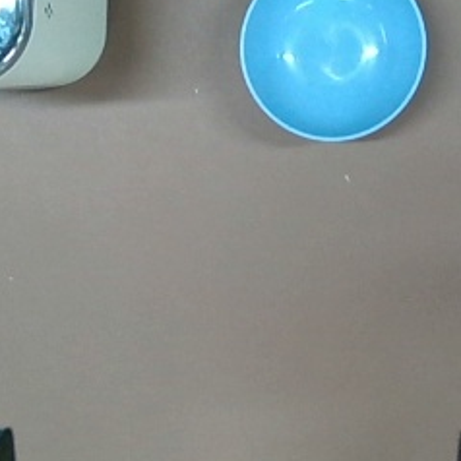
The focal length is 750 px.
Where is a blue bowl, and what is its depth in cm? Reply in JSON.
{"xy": [336, 35], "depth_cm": 57.7}
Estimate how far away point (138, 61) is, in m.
0.606
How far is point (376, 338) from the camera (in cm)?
62.6
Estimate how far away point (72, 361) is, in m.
0.643
